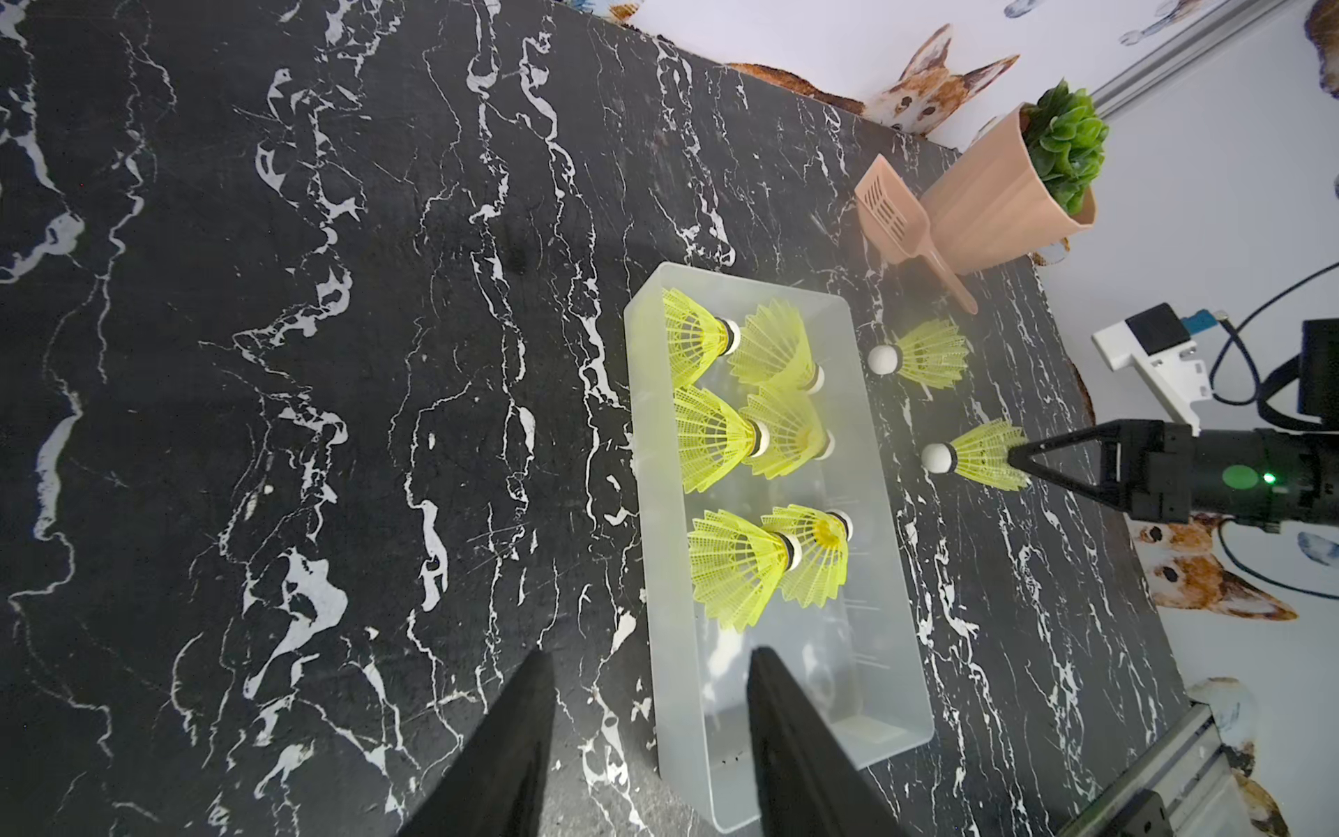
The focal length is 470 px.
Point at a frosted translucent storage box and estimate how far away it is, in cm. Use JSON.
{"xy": [848, 649], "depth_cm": 34.9}
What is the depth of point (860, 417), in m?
0.35
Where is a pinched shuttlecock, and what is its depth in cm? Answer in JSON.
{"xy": [973, 455], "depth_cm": 42.5}
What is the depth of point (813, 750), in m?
0.07
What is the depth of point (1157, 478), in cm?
32.6
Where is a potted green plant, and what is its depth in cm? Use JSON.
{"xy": [1011, 199], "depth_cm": 45.9}
